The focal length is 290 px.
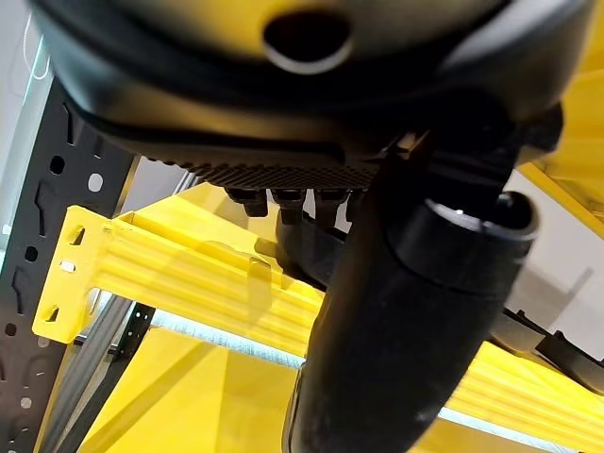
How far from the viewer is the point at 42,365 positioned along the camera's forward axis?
8.56 inches

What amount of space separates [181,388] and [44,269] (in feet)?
1.56

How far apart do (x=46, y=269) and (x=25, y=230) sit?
2.8 cm

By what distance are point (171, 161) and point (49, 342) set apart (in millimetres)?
234

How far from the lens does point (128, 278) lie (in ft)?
0.65

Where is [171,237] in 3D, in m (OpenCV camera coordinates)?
(-0.104, -0.003, 0.208)

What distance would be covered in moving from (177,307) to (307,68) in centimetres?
20.6

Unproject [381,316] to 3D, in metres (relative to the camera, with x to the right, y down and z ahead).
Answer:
(0.015, 0.017, 0.063)

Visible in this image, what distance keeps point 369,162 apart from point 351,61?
24 millimetres

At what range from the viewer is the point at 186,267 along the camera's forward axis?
19.8cm

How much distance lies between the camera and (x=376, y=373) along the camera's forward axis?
6.8cm

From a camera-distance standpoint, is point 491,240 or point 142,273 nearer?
point 491,240

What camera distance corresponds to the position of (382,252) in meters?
0.06

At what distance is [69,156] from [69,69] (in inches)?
6.92

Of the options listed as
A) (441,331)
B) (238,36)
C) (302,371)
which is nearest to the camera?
(238,36)

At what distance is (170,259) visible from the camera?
7.68 inches

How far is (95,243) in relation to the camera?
0.615 feet

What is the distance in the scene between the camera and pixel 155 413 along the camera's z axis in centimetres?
50.2

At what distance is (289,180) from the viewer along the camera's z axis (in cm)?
8.4

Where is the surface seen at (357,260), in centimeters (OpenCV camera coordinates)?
(1.0, 0.4, 6.7)

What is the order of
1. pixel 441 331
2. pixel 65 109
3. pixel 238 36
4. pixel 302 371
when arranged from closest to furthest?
pixel 238 36 < pixel 441 331 < pixel 302 371 < pixel 65 109

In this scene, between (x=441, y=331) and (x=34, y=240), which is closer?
(x=441, y=331)
